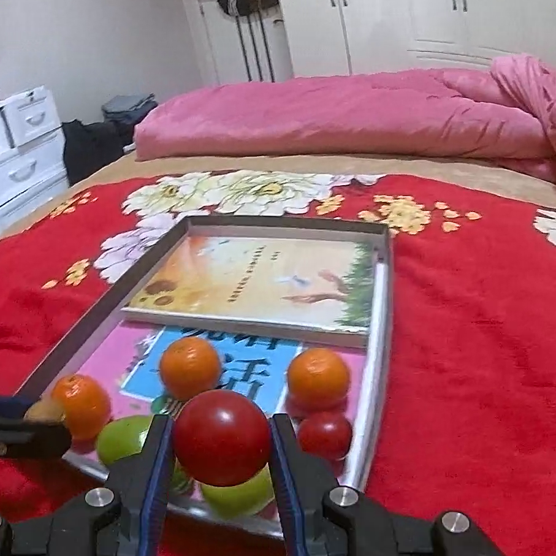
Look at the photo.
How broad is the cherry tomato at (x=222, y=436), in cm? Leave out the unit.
3.0
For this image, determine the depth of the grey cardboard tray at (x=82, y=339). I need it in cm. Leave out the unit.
29.1
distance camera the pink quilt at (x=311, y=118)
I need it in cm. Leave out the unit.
63.6
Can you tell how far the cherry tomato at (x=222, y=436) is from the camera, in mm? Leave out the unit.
105
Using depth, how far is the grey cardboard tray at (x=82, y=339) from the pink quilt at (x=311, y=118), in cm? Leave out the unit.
61.0
